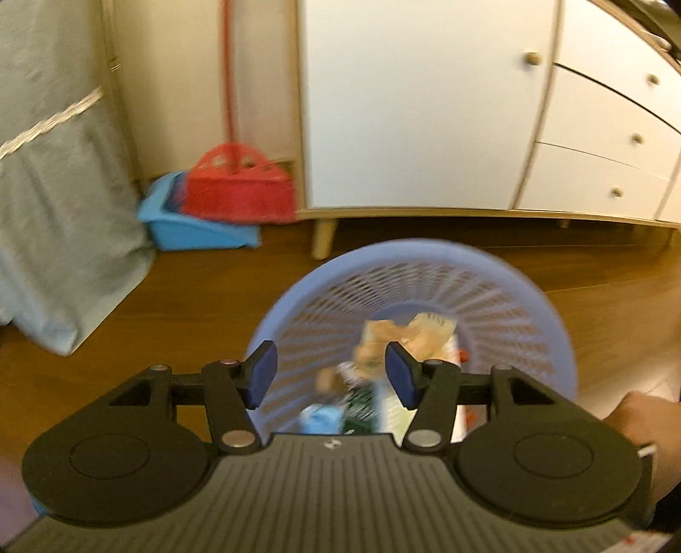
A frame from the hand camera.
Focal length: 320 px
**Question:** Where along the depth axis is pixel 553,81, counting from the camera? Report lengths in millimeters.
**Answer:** 360 millimeters

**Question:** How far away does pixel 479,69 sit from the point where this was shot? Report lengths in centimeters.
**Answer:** 34.8 centimeters

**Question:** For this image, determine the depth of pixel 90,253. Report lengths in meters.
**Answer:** 0.425 meters

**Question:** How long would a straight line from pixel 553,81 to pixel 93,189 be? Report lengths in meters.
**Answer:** 0.766 meters

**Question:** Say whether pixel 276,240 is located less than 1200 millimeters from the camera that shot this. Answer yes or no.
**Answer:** yes

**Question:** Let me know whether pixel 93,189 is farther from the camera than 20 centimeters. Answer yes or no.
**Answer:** yes

